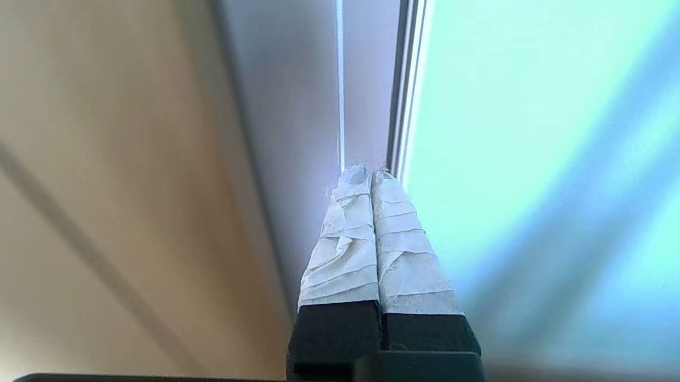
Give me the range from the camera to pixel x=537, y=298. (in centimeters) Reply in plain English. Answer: The depth is 61.7 centimetres.
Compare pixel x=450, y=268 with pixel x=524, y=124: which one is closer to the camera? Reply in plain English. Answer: Pixel x=524, y=124, I think.
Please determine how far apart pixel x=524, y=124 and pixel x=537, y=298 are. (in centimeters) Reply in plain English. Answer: I get 37.1 centimetres.
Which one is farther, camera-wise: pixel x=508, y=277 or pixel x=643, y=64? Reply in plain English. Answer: Pixel x=508, y=277 is further away.
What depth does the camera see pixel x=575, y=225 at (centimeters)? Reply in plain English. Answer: Roughly 48.2 centimetres.
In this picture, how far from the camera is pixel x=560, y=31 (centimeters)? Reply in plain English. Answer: Pixel x=560, y=31 sits about 30.9 centimetres away.
